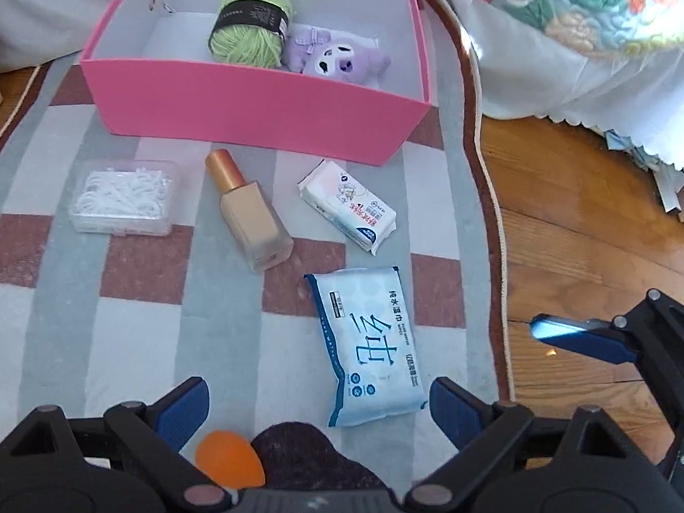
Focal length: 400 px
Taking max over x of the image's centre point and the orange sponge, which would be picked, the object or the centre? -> the centre
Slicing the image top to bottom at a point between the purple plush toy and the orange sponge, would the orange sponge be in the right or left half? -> left
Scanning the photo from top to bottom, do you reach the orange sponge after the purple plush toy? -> yes
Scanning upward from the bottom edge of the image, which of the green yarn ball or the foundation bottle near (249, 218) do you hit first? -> the foundation bottle
